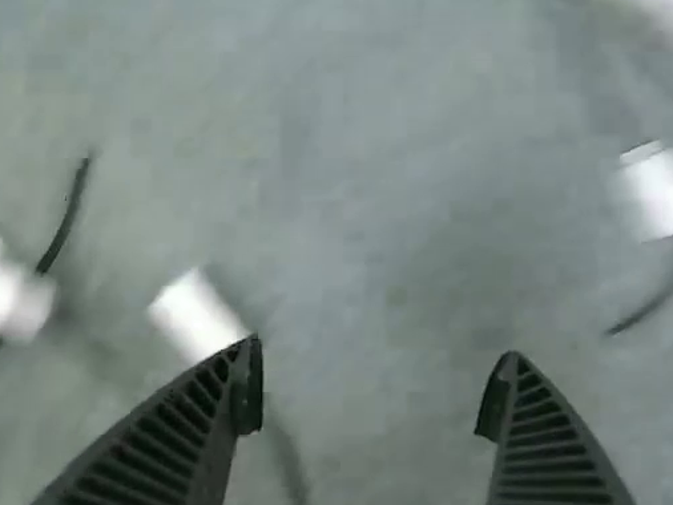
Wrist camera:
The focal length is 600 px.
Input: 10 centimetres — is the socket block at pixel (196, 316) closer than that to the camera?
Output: nope
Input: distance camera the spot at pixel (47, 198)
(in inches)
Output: 11.7 inches
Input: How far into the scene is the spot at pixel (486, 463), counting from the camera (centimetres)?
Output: 33.8 centimetres
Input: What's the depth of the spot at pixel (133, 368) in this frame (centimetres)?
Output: 29.6 centimetres
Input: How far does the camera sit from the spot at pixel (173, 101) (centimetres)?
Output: 32.3 centimetres
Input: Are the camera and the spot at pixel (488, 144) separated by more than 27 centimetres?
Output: yep
